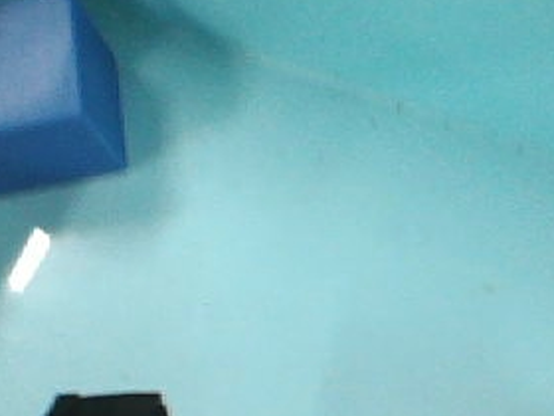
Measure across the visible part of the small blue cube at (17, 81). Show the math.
Real span ≈ 4.6 cm
Edges: (1, 1), (38, 184)
Apparent span = √((38 - 1)² + (184 - 1)²) = 187 px
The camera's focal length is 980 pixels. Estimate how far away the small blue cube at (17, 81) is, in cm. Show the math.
Depth = focal length · real span / apparent span = 980 · 4.6 / 187 = 24.1 cm
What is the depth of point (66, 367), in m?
0.24
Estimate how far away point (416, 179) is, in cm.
25.3
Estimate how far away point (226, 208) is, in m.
0.25
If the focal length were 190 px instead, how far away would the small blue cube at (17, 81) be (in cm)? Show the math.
Depth = focal length · real span / apparent span = 190 · 4.6 / 187 = 4.7 cm
